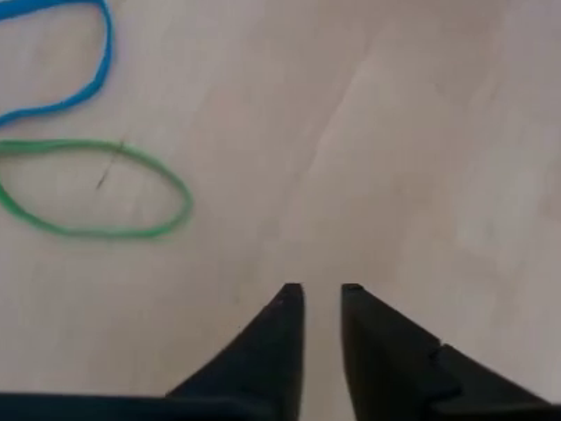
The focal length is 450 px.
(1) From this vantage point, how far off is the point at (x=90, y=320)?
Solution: I'd estimate 15.7 centimeters.
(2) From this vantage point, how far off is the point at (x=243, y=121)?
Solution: I'd estimate 17.7 centimeters.
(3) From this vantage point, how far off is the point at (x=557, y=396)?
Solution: I'd estimate 17.9 centimeters.
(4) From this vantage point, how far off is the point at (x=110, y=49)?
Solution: I'd estimate 17.2 centimeters.
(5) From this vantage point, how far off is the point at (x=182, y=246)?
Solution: I'd estimate 16.6 centimeters.
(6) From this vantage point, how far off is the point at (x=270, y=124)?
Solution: I'd estimate 17.8 centimeters.
